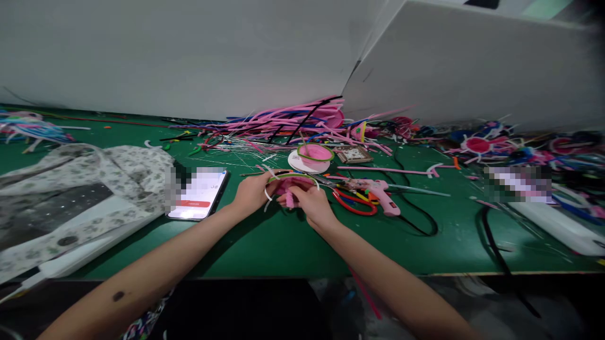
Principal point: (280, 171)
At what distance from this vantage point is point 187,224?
27.1 cm

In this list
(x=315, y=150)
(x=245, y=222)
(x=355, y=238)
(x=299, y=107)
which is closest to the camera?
(x=355, y=238)

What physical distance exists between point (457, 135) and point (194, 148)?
40.38 inches

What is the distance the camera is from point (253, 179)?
273 mm

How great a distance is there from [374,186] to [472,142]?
596 mm

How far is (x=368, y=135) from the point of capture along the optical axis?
1.925 feet

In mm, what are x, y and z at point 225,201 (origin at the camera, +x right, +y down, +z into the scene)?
(-117, 86, 316)

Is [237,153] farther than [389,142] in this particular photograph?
No

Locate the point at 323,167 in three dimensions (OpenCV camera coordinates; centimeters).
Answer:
(12.0, -1.4, 40.4)

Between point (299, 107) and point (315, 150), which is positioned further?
point (299, 107)

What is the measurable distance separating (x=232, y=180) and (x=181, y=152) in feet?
0.646

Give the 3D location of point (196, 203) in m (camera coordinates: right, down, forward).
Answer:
(-0.167, 0.086, 0.293)

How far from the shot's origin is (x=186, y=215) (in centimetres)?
27.5

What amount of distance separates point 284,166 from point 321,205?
0.197 meters

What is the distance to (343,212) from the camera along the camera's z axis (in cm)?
32.0

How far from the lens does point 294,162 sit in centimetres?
41.2

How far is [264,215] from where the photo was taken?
29.6 cm

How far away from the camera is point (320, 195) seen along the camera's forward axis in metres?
0.257

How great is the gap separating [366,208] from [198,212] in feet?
1.148

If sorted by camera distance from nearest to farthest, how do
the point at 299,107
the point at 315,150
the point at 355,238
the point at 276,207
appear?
the point at 355,238
the point at 276,207
the point at 315,150
the point at 299,107

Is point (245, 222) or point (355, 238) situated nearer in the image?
point (355, 238)

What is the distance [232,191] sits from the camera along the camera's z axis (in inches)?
13.19

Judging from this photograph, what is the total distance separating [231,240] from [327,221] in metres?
0.168
